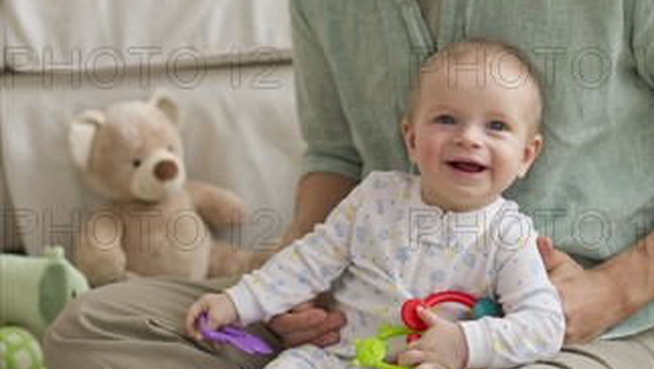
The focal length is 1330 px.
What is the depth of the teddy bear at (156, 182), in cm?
213.1
